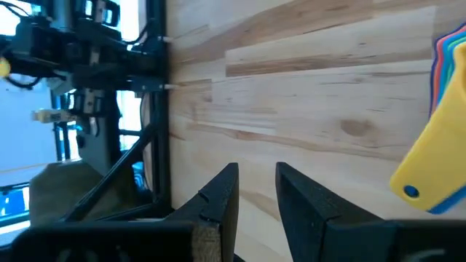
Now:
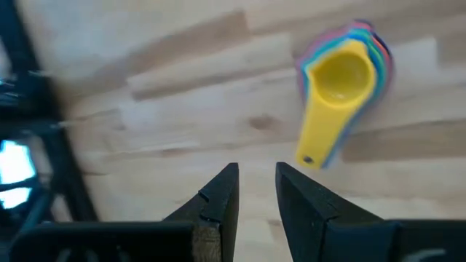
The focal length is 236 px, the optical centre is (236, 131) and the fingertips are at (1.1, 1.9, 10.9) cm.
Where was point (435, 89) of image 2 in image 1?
out of view
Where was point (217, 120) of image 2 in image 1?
[301, 112]
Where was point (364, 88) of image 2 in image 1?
out of view
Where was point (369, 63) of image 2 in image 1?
out of view
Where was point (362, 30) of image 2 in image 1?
out of view
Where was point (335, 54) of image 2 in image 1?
out of view
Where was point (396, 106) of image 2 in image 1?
out of view
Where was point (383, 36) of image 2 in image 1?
out of view
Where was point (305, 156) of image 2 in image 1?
[407, 185]
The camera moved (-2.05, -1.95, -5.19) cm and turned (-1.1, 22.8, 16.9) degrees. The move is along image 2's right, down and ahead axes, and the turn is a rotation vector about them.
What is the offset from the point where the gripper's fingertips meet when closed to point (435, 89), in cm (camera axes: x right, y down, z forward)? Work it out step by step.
Same point in image 1: out of view, so can't triangulate
Estimated depth: about 25.0 cm
Right of the camera: about 21.4 cm
Down from the camera: about -4.5 cm
Offset = (right, down, depth) - fingertips = (21.4, -4.5, 25.0) - (1.1, 1.9, 10.9) = (20.3, -6.4, 14.1) cm
Would closing now pinch that exact spot? no
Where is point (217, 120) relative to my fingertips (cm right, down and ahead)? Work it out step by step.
Same point in image 1: (301, 112)
Lens distortion: small
With the camera's turn undone = (301, 112) rotated by (1.1, -22.8, -16.9) degrees = (198, 104)
Parallax in x = 198 - 217 = -19 px
Pixels from centre = 198 - 236 = -38 px
Depth = (focal length * move right - pixels from centre * move ahead) / parallax = (236 * (-2.05) - (-38) * (-5.19)) / (-19) = (-483.8 - 197.22) / (-19) = -681.02 / (-19) = 35.8 cm
Right of the camera = (x - centre x) * depth / focal length = (217 - 236) * 35.8 / 236 = -2.9 cm
Down from the camera = (y - centre y) * depth / focal length = (120 - 131) * 35.8 / 236 = -1.7 cm
Offset = (right, down, depth) - fingertips = (-2.9, -1.7, 35.8) - (1.1, 1.9, 10.9) = (-4.0, -3.6, 24.9) cm
Would closing now pinch that exact spot? no
